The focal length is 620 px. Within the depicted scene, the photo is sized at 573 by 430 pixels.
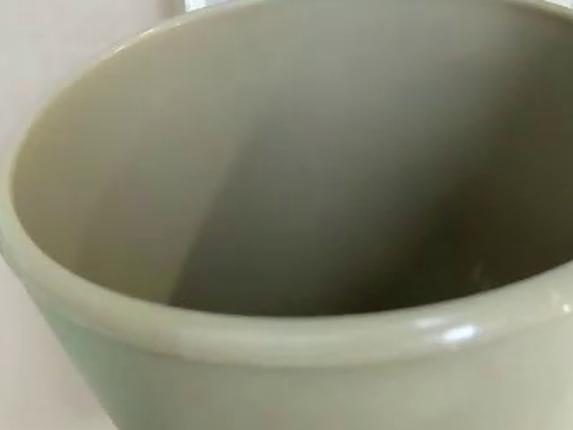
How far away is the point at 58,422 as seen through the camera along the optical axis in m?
0.304

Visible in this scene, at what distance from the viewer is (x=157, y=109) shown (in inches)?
4.14

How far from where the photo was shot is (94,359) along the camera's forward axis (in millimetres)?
59

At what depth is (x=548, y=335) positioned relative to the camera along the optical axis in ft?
0.163

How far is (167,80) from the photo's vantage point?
4.14 inches

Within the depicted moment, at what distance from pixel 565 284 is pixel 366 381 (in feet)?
0.063

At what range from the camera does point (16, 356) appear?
30.1 cm

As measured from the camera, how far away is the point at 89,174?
0.095 m

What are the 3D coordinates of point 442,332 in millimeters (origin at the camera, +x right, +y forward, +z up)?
(12, 48, -9)

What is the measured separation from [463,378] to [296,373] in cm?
1.4

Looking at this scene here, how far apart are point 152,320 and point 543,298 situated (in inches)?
1.33

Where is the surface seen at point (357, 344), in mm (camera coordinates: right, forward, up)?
(6, 48, -10)

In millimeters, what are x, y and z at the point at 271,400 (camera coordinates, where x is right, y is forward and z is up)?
(-2, 52, -16)

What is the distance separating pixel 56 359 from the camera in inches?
12.07

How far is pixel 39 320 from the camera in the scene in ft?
1.004
